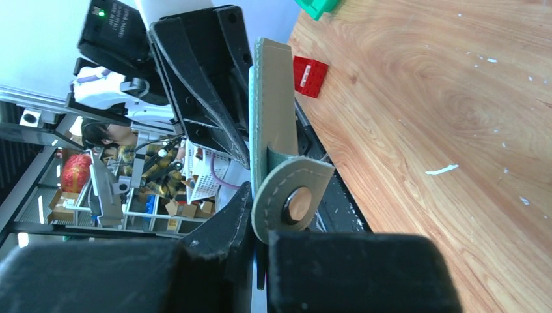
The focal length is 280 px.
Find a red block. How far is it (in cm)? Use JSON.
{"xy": [308, 76], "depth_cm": 50.4}
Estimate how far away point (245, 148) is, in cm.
19.6
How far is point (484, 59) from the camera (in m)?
0.253
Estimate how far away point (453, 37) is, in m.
0.285
